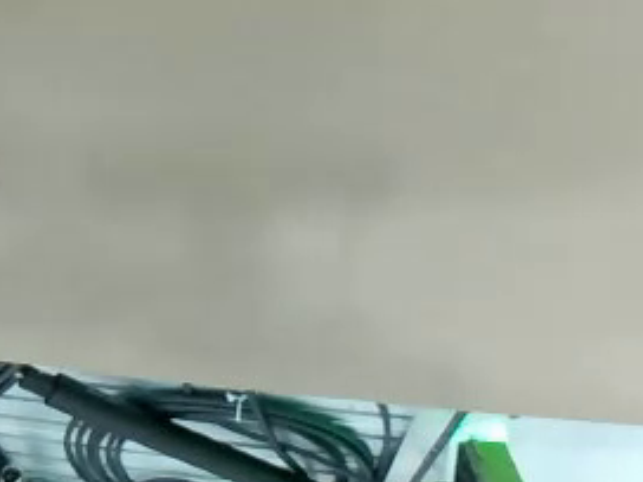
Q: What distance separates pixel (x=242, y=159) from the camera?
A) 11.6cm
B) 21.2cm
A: B) 21.2cm
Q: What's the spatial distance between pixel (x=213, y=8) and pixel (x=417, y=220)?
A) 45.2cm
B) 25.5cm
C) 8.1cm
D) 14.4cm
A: C) 8.1cm
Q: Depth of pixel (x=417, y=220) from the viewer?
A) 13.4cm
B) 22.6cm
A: B) 22.6cm
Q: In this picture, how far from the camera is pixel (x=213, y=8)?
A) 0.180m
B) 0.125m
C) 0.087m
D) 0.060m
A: A) 0.180m
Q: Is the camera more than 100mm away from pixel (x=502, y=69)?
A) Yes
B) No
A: A) Yes
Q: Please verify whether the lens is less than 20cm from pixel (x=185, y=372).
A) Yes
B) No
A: B) No
